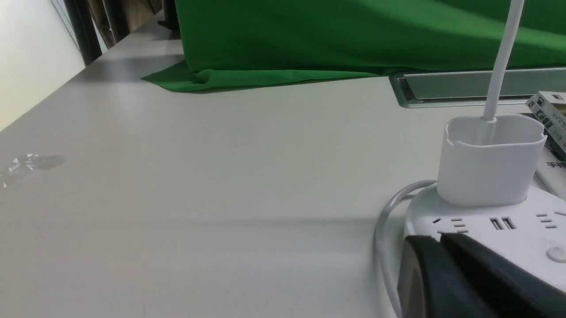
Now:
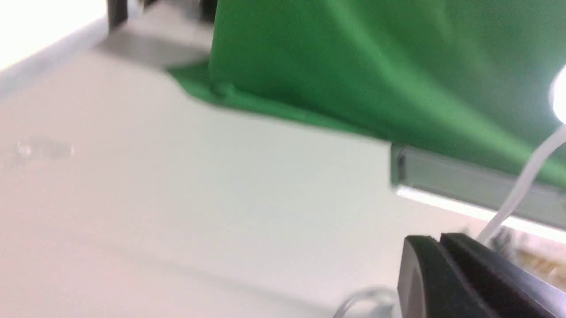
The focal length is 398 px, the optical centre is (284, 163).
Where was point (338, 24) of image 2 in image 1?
out of view
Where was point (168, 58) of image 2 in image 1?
[146, 71]
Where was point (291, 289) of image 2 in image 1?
[321, 210]
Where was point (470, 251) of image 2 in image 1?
on the gripper
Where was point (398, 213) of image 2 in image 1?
[416, 123]
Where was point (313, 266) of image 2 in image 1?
[339, 186]
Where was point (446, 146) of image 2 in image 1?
[445, 58]
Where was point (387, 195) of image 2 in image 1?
[399, 113]
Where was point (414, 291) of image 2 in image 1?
on the gripper
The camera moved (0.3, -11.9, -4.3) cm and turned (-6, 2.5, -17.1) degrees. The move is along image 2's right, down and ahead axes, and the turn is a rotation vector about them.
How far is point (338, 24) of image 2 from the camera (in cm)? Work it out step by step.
In image 1: out of view, so can't triangulate
Estimated depth ~ 56.8 cm
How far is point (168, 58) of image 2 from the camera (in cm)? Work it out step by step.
In image 1: (146, 71)
Lens distortion: small
With the camera's turn undone = (146, 71) rotated by (6, -2.5, 17.1) degrees = (163, -17)
Parallax in y = -17 - 58 = -75 px
Pixels from centre = -17 - 163 = -180 px
Depth = (focal length * move down - pixels from centre * move ahead) / parallax = (398 * (-11.9) - (-180) * (-4.3)) / (-75) = (-4736.2 - 774) / (-75) = -5510.2 / (-75) = 73.5 cm
